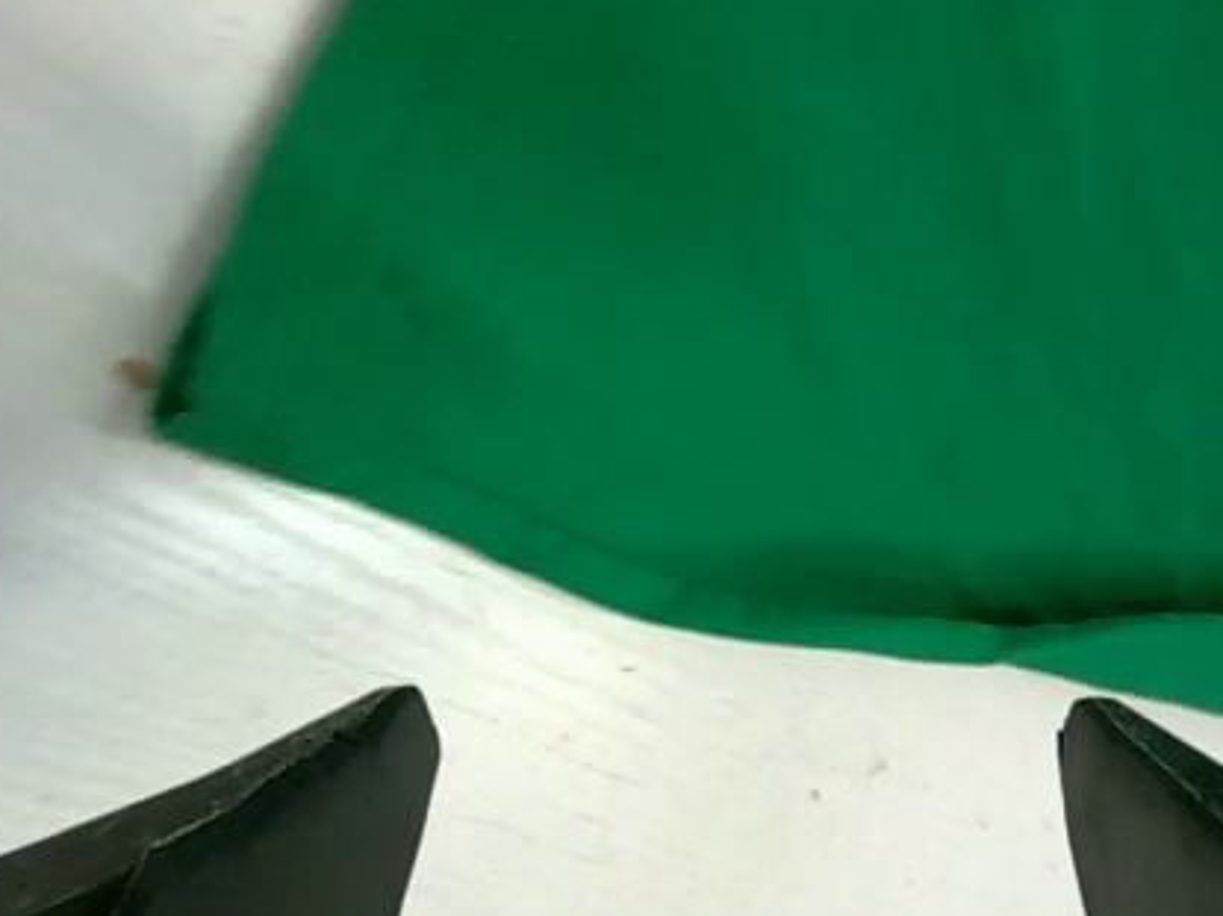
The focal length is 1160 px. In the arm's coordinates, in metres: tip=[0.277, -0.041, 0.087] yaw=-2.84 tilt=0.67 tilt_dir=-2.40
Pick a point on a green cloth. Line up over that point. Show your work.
Green cloth: at (1174, 284)
Spot straight below the gripper: (516, 493)
Gap right in the image ≈ 0.160 m
Gap up in the image ≈ 0.004 m
Image right, in the arm's axes = (cos(yaw), sin(yaw)) = (cos(-2.84), sin(-2.84)) = (-0.955, -0.297)
Image up, in the arm's axes = (-sin(yaw), cos(yaw)) = (0.297, -0.955)
Move = gap right * image right + gap up * image up = 0.160 * (-0.955, -0.297) + 0.004 * (0.297, -0.955) = (-0.152, -0.051) m
New position = tip + move = (0.277, -0.041) + (-0.152, -0.051) = (0.125, -0.092) m
Distance to move = sqrt((-0.152)^2 + (-0.051)^2) = 0.160 m
Lined up already (within 0.02 m)? 0.160 >= 0.02, so no
